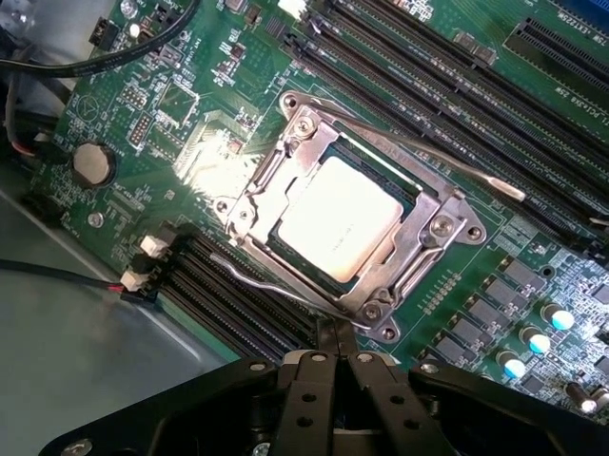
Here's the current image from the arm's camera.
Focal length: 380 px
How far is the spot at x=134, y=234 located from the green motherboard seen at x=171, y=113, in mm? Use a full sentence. The actual distance between the spot at x=134, y=234 and the green motherboard seen at x=171, y=113 is close to 62 mm.
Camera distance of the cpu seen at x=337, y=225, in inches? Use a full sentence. The camera sees the cpu seen at x=337, y=225 at a depth of 6.1 in.
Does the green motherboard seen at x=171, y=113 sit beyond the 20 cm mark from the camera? No
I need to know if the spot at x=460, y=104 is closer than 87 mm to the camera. No
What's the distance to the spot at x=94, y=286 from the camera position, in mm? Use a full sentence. From the viewpoint of this photo, the spot at x=94, y=286 is 176 mm away.
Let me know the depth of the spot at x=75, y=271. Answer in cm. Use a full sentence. The distance from the camera to the spot at x=75, y=271 is 18.1 cm.
